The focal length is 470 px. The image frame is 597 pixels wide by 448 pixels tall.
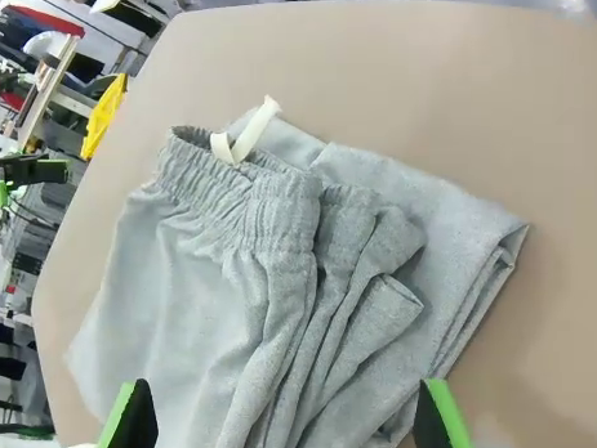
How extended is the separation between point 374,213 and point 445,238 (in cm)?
3.7

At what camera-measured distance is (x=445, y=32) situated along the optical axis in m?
0.276

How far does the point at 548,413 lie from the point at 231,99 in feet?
1.277

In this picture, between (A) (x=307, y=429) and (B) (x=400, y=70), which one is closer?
(A) (x=307, y=429)

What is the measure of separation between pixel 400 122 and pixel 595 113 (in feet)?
0.391

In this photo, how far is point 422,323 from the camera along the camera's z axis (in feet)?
0.679

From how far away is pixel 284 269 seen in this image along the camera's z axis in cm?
21.6

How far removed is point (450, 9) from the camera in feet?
0.919

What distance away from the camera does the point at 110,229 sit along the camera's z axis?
553 mm

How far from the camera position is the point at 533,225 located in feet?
0.634

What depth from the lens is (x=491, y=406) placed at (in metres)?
0.175

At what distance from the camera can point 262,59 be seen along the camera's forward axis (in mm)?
436

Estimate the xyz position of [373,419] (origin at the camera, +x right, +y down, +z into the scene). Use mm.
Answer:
(34, 88, 196)

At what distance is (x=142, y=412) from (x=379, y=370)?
123mm

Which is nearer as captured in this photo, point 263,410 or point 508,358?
point 508,358

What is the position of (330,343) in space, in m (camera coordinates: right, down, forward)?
(0.015, 0.054, 0.207)

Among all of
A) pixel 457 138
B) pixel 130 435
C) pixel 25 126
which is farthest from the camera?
pixel 25 126

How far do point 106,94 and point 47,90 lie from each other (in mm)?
329

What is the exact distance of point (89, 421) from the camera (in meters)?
0.418

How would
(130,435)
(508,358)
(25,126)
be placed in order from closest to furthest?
(130,435) < (508,358) < (25,126)

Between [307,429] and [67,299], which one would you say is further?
[67,299]

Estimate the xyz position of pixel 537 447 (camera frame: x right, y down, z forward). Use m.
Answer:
(0.096, 0.087, 0.154)

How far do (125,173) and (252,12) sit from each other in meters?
0.264
